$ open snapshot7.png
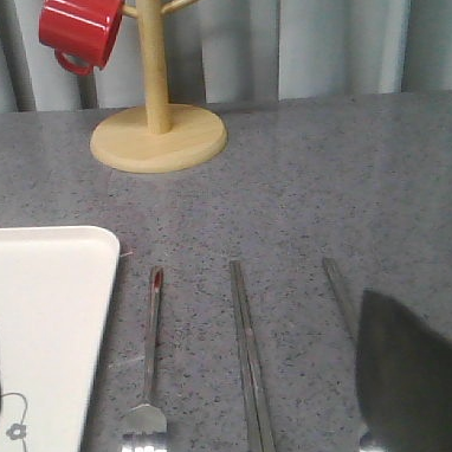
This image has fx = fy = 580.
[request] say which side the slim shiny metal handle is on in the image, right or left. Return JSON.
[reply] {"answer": "left"}
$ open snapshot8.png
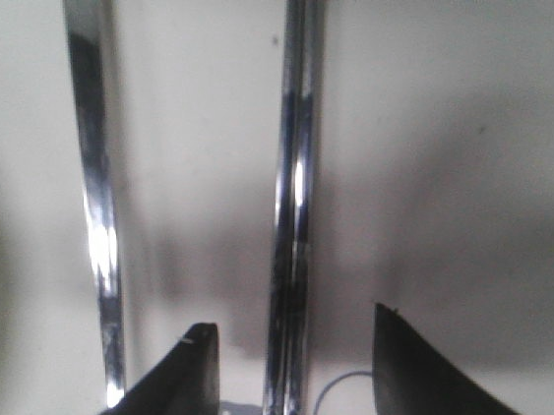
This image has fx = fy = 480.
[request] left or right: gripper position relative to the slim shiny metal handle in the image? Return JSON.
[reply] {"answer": "right"}
